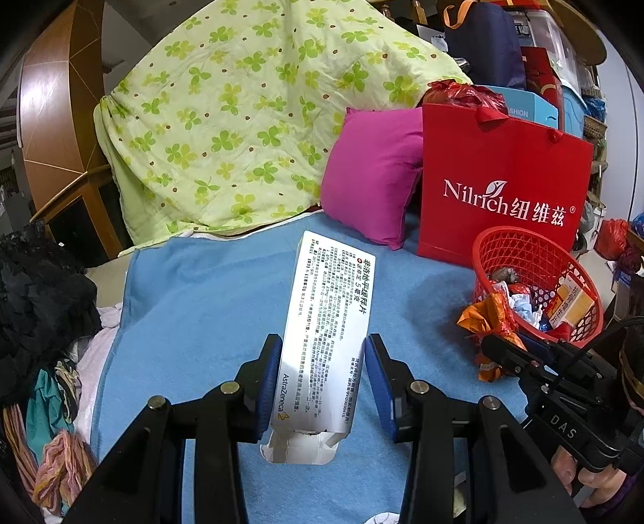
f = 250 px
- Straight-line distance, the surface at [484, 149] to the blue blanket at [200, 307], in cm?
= 63.5
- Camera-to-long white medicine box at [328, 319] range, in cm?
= 11.4
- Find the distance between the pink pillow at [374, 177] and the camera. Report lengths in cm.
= 54.7
